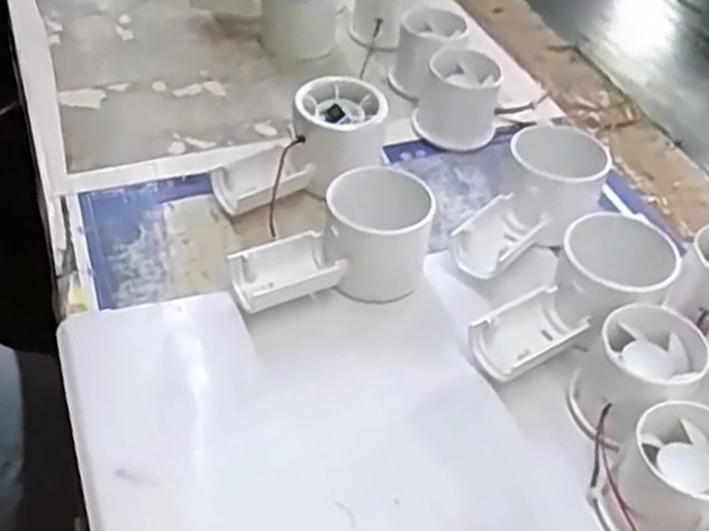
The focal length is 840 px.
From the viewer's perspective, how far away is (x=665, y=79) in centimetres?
174.1

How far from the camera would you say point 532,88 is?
64.4cm

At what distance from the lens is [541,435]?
0.42 meters

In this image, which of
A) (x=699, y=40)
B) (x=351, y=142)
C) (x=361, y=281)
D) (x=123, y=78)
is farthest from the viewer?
(x=699, y=40)

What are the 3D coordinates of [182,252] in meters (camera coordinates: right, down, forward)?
(-0.101, -0.008, 0.491)

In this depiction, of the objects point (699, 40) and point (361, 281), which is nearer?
point (361, 281)

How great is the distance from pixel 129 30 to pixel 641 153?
41.3cm

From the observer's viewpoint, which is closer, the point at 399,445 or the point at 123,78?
the point at 399,445

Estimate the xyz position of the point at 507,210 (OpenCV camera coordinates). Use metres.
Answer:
(0.093, -0.033, 0.514)

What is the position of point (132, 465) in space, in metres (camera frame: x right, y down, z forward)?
(-0.103, 0.093, 0.389)

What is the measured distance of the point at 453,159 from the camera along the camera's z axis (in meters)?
0.59

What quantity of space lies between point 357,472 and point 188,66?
0.37 m

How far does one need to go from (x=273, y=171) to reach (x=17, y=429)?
312 millimetres

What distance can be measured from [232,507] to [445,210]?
9.87 inches

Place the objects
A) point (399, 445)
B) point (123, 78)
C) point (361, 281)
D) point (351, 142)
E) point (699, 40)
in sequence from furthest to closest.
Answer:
point (699, 40) → point (123, 78) → point (351, 142) → point (361, 281) → point (399, 445)

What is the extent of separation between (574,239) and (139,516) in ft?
0.90

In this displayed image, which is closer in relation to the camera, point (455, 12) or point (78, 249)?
point (78, 249)

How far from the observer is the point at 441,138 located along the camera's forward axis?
601 mm

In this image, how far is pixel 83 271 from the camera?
47.7 cm

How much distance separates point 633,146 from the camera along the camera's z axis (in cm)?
61.9

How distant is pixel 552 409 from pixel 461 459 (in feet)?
0.20

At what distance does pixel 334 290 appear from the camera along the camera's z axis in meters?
0.47

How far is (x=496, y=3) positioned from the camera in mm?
760
